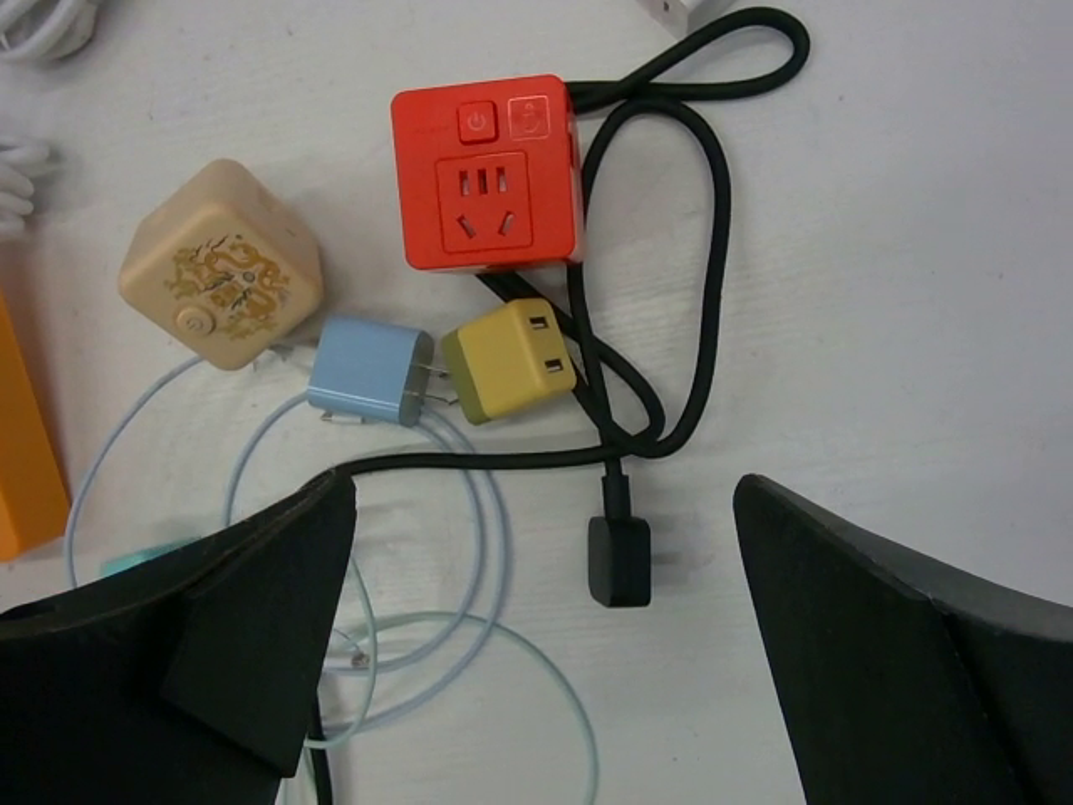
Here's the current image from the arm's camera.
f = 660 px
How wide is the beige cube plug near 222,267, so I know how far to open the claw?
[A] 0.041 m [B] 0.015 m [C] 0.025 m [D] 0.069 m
[D] 0.069 m
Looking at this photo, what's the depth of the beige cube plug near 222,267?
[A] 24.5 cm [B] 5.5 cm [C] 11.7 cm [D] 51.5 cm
[A] 24.5 cm
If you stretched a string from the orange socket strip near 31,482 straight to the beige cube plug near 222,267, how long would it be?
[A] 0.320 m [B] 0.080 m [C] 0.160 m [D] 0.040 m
[C] 0.160 m
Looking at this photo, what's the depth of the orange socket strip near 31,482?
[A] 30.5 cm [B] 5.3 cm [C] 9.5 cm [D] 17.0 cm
[A] 30.5 cm
